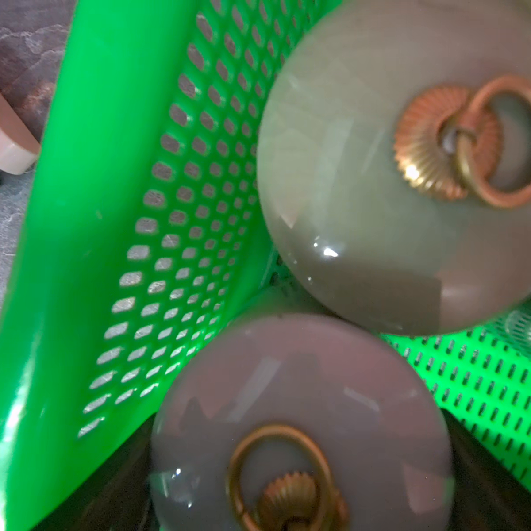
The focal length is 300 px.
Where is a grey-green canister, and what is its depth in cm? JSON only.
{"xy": [403, 184], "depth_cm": 6.9}
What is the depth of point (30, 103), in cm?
17.0
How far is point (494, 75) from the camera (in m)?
0.07
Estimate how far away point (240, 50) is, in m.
0.10
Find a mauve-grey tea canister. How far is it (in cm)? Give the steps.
Pixel: (298, 391)
Edges: (161, 406), (437, 406)
Apparent span = 437 - 161 = 276 px
Real span ~ 6.5 cm
Depth = focal length * real span / apparent span = 300 * 6.5 / 276 = 7.1 cm
